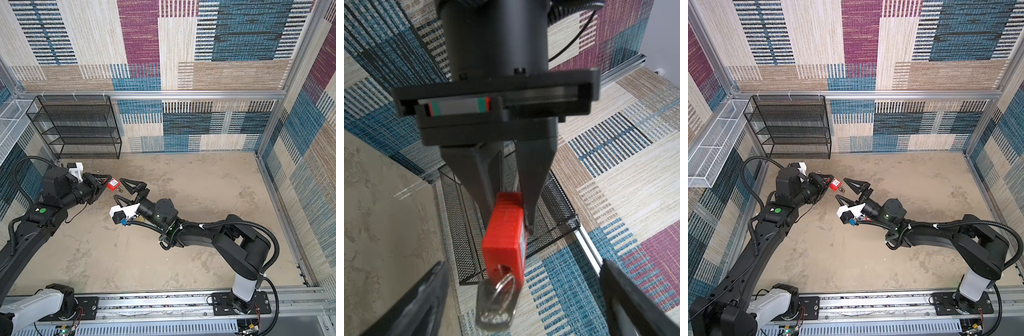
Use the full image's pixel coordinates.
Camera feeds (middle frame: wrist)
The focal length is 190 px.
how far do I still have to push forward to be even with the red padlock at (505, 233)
around 1.6 centimetres

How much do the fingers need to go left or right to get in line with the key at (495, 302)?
left: 1.3 centimetres

